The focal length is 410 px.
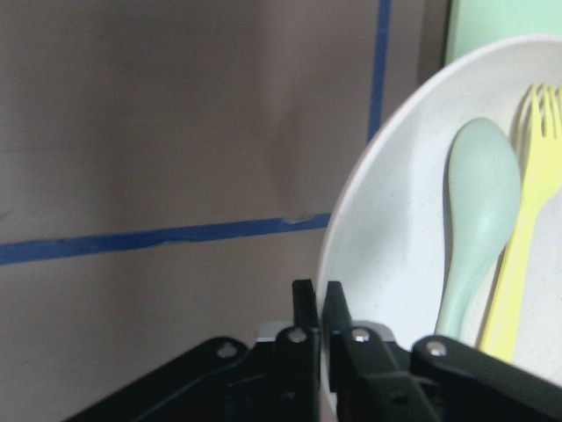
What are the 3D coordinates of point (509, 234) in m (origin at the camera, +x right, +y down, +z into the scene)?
(0.105, 0.012, 0.195)

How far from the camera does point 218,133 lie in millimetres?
224

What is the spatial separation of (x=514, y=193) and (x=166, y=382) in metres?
0.17

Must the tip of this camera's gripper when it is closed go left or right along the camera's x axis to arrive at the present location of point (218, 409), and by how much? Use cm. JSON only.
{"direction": "left", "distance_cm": 2.9}

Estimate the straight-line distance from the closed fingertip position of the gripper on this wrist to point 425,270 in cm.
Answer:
6.0

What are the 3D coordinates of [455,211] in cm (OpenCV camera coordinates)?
(7.4, 0.1, 18.2)

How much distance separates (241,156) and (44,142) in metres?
0.10

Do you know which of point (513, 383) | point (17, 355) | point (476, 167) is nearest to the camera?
point (513, 383)

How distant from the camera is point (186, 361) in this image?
4.07 inches

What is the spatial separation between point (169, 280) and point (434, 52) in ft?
0.73

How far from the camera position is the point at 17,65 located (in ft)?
0.59

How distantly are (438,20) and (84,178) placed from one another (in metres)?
0.24

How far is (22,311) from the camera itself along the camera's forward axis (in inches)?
7.90

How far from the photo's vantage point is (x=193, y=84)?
0.21 meters

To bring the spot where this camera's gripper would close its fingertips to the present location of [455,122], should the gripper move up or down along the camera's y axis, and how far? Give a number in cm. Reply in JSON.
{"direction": "up", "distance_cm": 7.5}

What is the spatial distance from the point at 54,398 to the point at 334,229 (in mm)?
183

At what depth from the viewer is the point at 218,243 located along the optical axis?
0.24 metres

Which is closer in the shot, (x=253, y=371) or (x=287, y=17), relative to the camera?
(x=253, y=371)

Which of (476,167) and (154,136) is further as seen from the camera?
(154,136)

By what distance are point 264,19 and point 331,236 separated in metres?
0.14

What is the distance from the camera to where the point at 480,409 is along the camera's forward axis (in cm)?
9.3

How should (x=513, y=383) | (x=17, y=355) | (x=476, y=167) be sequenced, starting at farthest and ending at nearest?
1. (x=17, y=355)
2. (x=476, y=167)
3. (x=513, y=383)

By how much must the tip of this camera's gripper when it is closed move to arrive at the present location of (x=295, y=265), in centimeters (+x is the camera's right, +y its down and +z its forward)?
(-0.7, -0.3, 10.2)

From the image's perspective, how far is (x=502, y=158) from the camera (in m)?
0.18

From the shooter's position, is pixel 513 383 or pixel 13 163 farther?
pixel 13 163

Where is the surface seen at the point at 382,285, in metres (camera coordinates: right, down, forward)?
(0.042, 0.034, 0.183)

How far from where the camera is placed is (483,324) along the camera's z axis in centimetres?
20.3
